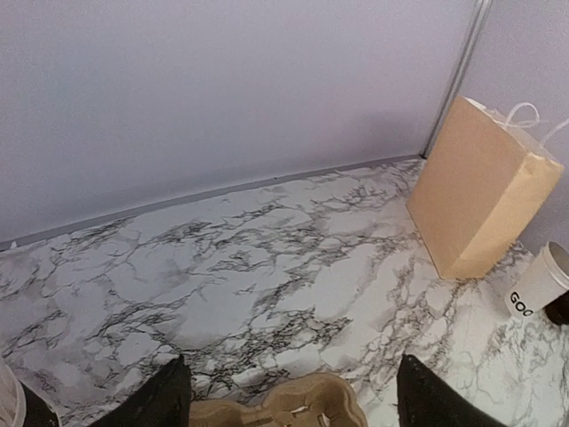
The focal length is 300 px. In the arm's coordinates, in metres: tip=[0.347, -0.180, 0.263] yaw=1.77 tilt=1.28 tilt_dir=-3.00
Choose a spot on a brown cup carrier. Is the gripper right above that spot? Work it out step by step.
Brown cup carrier: at (316, 399)
Going straight down, the gripper lands: below the picture
Error right in the picture: about 0.069 m
Error up in the picture: about 0.053 m
Picture right, in the arm's axes = (cos(yaw), sin(yaw)) = (cos(1.77), sin(1.77)) = (-0.198, 0.980)
Picture up, in the arm's axes = (-sin(yaw), cos(yaw)) = (-0.980, -0.198)
Move = error right * picture right + error up * picture up = 0.069 * (-0.198, 0.980) + 0.053 * (-0.980, -0.198) = (-0.066, 0.057) m
Goal = tip + move = (0.347, -0.180) + (-0.066, 0.057) = (0.281, -0.123) m
Length of the move = sqrt((-0.066)^2 + 0.057^2) = 0.087 m
Lined up (within 0.02 m)? 0.087 >= 0.02, so no
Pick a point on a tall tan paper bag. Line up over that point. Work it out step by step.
Tall tan paper bag: at (486, 178)
Going straight down, the gripper lands: below the picture
Error right in the picture: about 0.318 m
Error up in the picture: about 0.302 m
Picture right, in the arm's axes = (cos(yaw), sin(yaw)) = (cos(1.77), sin(1.77)) = (-0.198, 0.980)
Picture up, in the arm's axes = (-sin(yaw), cos(yaw)) = (-0.980, -0.198)
Move = error right * picture right + error up * picture up = 0.318 * (-0.198, 0.980) + 0.302 * (-0.980, -0.198) = (-0.359, 0.252) m
Goal = tip + move = (0.347, -0.180) + (-0.359, 0.252) = (-0.012, 0.072) m
Length of the move = sqrt((-0.359)^2 + 0.252^2) = 0.439 m
Lined up before the move (within 0.02 m)? 0.439 >= 0.02, so no
